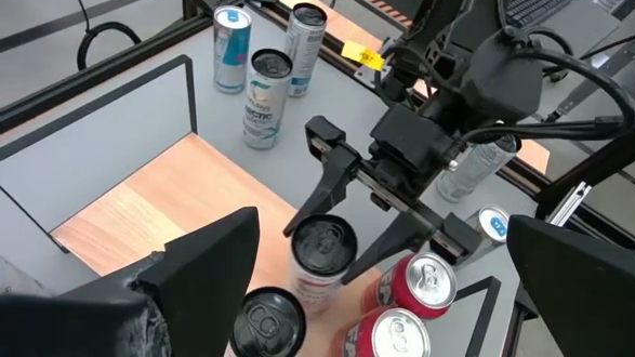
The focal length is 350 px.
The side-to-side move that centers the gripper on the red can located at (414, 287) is 5.0 cm to the right.
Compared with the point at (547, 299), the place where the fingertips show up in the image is higher.
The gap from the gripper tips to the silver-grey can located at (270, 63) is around 38.8 cm.
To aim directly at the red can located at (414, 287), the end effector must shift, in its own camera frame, down.
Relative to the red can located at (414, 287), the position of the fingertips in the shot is higher.
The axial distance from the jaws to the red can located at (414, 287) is 17.1 cm.
